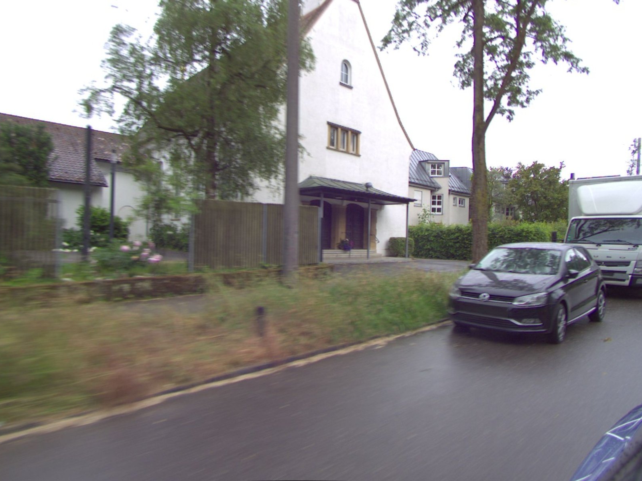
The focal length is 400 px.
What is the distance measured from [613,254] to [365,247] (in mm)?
12321

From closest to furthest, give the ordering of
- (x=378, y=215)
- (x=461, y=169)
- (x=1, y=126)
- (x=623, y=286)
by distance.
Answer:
(x=623, y=286)
(x=1, y=126)
(x=378, y=215)
(x=461, y=169)

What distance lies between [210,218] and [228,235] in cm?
62

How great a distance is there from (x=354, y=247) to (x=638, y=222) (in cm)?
1231

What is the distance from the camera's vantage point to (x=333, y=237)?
20.3m

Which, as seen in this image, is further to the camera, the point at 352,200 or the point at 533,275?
the point at 352,200

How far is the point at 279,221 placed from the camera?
10.5 meters

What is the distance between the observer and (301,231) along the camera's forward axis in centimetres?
1105

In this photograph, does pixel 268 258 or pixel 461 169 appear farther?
pixel 461 169

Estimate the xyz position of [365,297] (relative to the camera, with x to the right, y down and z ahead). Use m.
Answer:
(0.80, 0.98, 7.25)

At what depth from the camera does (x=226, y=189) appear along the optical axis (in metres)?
10.6

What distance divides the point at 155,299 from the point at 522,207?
4583 cm

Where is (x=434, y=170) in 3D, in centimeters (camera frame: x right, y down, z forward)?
(1054, -632, 3789)

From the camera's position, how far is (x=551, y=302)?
19.5 feet

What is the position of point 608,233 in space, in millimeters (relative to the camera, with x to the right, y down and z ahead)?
(8349, -199, 12078)

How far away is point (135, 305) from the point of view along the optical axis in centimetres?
706

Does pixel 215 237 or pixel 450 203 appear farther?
pixel 450 203

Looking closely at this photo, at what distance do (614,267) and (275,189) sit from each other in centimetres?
936

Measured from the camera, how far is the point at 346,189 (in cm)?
1765

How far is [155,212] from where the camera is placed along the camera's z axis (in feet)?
29.5

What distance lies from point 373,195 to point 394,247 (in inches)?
200

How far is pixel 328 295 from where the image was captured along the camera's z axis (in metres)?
7.19

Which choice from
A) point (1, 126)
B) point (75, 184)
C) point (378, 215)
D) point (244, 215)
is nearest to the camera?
point (244, 215)
